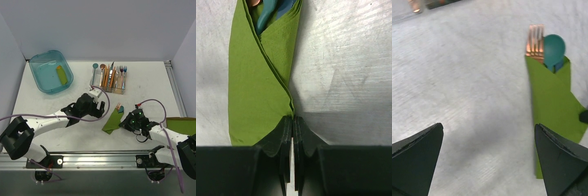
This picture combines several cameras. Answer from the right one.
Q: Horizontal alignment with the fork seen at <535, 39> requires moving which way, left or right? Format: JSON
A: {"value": "right"}
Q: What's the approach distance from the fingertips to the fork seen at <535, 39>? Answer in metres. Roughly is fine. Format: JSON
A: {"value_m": 0.17}
